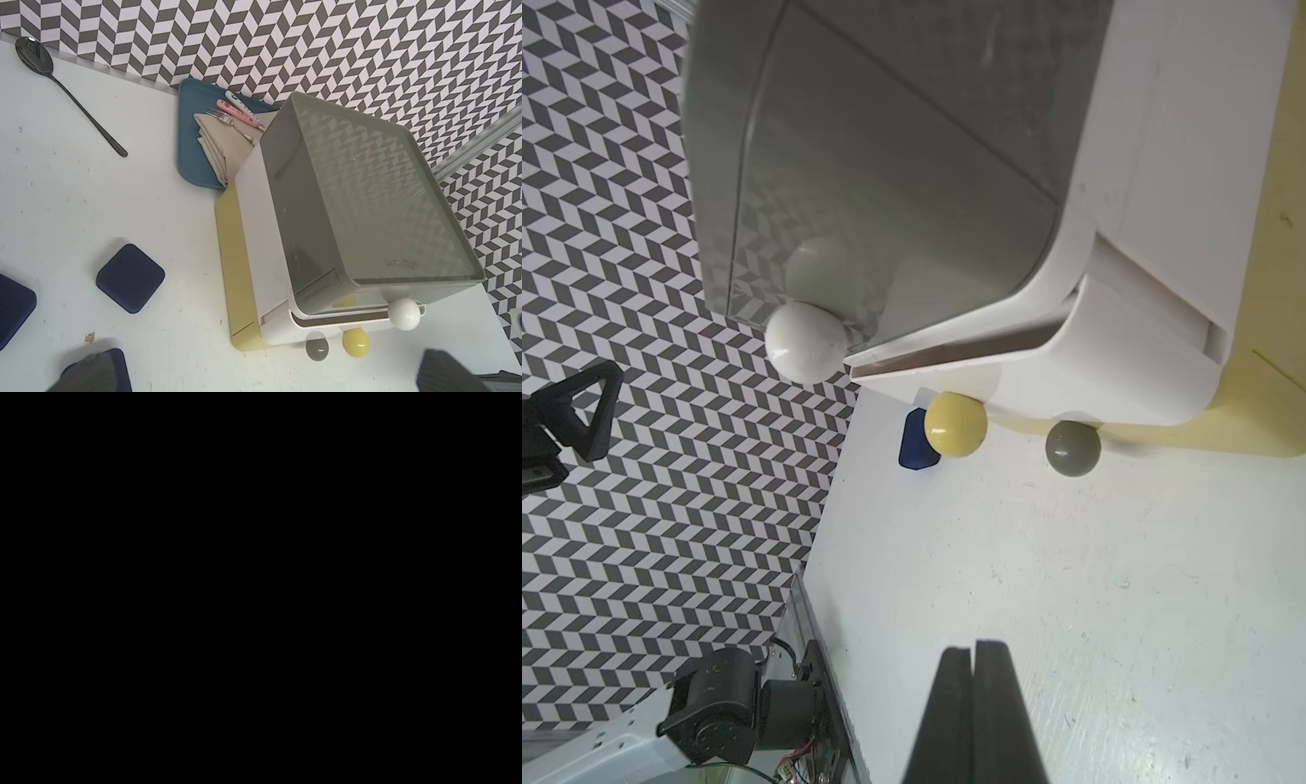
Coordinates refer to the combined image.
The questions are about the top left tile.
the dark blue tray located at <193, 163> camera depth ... 19.7 inches.
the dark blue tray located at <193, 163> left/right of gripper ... Left.
